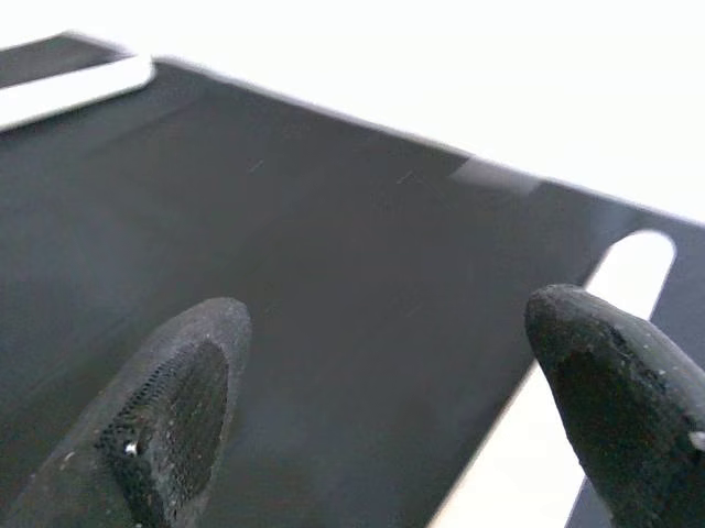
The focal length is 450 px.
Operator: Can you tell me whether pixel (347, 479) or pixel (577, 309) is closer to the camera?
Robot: pixel (577, 309)
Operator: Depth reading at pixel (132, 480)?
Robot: 59 millimeters
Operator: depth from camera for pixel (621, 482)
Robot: 72 millimeters
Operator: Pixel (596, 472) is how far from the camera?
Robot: 78 millimeters
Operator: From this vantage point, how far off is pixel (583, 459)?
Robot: 81 millimeters
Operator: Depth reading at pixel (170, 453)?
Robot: 65 millimeters
